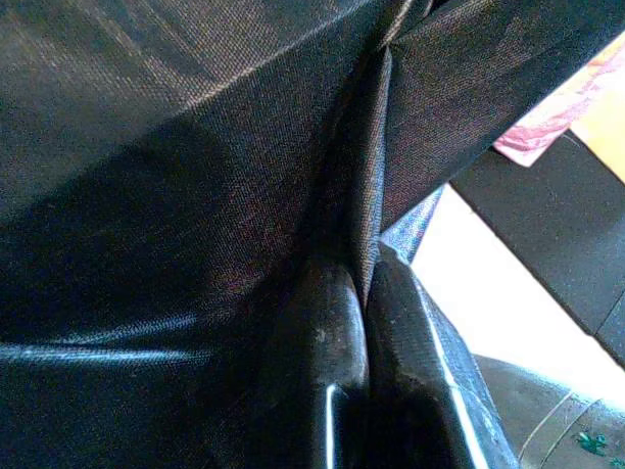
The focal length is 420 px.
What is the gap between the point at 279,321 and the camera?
64 mm

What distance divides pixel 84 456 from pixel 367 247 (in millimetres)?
66

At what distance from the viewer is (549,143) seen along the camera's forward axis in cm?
80.2

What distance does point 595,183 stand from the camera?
2.858 feet

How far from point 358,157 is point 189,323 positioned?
0.048m

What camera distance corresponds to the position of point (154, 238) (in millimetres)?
79

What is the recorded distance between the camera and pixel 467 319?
76.3 cm

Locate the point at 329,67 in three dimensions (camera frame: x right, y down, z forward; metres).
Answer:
(0.003, -0.032, 0.079)

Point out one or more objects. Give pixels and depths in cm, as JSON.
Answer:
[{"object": "hanging cloth", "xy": [377, 165], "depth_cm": 7.5}]

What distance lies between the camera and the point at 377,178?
0.246ft

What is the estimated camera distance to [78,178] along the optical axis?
0.069 meters

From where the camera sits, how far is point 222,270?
0.289 ft

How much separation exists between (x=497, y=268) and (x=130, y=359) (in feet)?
2.718

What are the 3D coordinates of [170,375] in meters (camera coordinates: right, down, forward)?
(-0.028, 0.028, 0.083)

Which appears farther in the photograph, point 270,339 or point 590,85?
point 590,85

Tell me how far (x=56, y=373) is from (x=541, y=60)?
0.112 m

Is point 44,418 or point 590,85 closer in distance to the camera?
point 44,418
